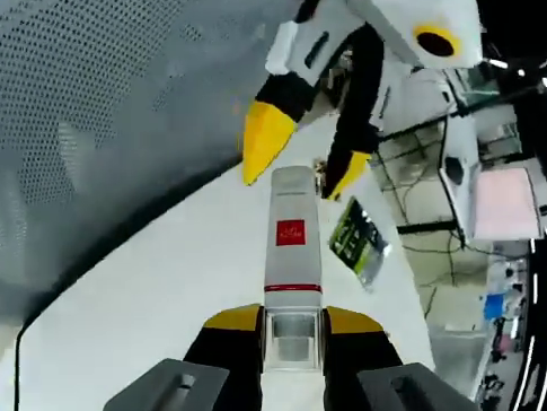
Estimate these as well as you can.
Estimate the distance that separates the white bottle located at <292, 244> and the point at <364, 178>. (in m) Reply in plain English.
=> The estimated distance from the point at <364, 178> to the white bottle located at <292, 244> is 0.368m.
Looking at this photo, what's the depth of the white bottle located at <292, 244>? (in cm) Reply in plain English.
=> Seen from the camera, the white bottle located at <292, 244> lies at a depth of 11.9cm.
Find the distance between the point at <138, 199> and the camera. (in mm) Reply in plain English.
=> The camera is separated from the point at <138, 199> by 226mm.
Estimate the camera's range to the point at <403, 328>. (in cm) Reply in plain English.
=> The estimated depth of the point at <403, 328> from the camera is 48.5cm.
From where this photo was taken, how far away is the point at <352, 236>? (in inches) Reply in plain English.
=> In camera coordinates, the point at <352, 236> has a depth of 15.3in.
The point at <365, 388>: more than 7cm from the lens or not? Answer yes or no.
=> no
